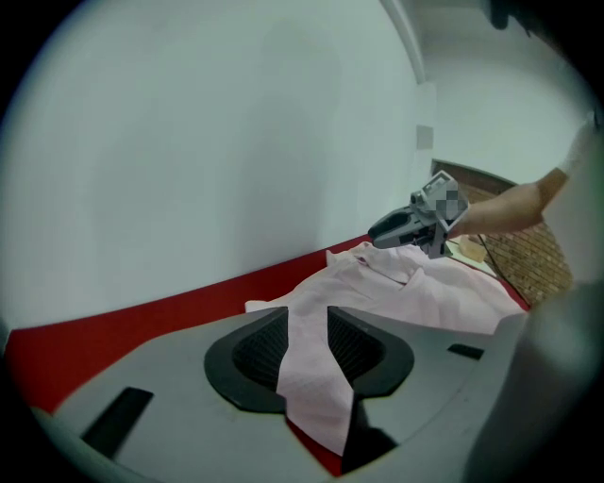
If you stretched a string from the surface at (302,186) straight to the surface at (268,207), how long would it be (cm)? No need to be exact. 8 cm.
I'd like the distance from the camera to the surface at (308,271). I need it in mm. 279 mm.
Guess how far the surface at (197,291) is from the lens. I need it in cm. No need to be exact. 18 cm.
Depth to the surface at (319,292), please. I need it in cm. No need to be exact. 20 cm.
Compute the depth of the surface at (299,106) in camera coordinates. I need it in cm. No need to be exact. 20 cm.
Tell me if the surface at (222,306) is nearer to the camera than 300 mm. Yes.
